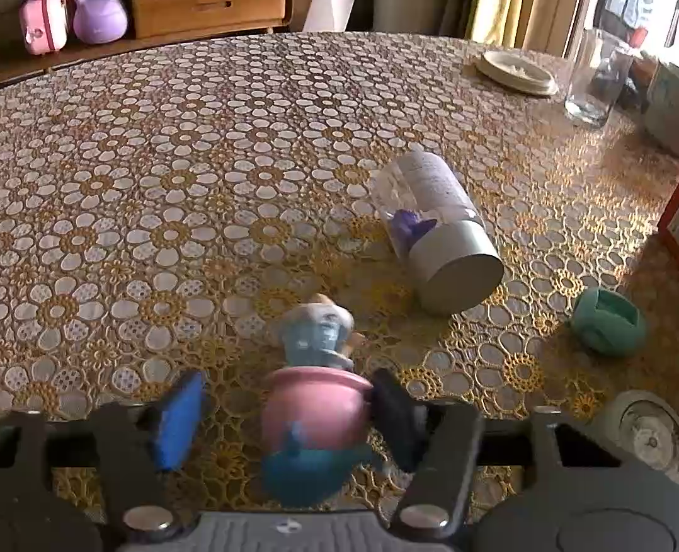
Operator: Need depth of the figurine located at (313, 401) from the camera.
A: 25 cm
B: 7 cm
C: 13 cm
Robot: C: 13 cm
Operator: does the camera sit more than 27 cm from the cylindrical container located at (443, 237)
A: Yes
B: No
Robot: B: No
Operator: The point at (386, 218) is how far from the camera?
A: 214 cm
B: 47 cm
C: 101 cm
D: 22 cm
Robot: D: 22 cm
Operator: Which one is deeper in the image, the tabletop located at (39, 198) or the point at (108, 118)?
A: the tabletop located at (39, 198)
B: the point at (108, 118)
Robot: B: the point at (108, 118)
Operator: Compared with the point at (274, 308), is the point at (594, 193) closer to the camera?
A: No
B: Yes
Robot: A: No
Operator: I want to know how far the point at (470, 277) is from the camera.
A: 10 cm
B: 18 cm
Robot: B: 18 cm
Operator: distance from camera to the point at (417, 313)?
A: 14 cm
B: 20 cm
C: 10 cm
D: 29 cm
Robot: B: 20 cm
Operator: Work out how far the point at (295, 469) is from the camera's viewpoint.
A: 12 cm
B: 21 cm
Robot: A: 12 cm
